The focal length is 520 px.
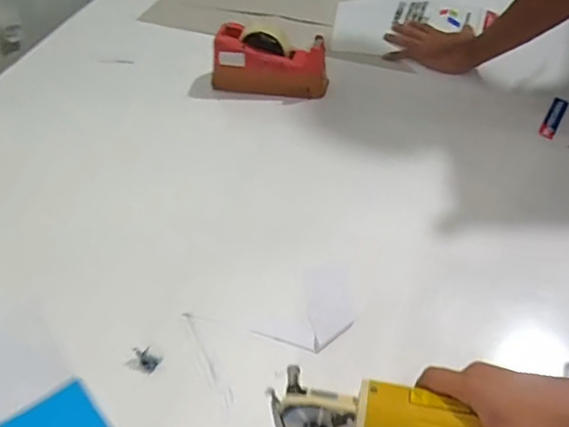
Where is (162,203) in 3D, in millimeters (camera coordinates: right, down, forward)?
(-170, -14, 728)

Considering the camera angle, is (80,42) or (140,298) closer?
(140,298)

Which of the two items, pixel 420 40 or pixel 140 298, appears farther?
pixel 420 40

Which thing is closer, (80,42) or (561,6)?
(561,6)

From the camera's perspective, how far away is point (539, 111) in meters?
0.906

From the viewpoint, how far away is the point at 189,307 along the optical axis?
2.132ft

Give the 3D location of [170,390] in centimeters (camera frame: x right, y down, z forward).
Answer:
(-12.8, 19.9, 58.5)

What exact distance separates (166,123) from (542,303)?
2.084 feet

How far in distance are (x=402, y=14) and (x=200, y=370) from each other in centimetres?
83.7

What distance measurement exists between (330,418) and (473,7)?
1049 millimetres

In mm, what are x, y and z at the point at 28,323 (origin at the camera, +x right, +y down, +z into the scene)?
(-307, 132, 627)

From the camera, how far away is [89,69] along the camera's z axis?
1030mm

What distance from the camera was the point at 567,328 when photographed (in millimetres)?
676

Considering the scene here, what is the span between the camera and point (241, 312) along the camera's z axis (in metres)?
0.645

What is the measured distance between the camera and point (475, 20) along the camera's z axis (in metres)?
1.101

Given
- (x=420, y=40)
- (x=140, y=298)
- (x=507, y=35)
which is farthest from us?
(x=420, y=40)

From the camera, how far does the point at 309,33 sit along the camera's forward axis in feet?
3.551

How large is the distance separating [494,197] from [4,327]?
690 mm

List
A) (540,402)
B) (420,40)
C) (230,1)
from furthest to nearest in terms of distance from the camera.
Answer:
1. (230,1)
2. (420,40)
3. (540,402)

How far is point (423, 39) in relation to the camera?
3.230 ft

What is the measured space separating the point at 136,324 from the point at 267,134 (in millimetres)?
379

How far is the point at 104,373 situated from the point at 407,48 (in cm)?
76.9

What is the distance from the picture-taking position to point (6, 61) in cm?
125.8
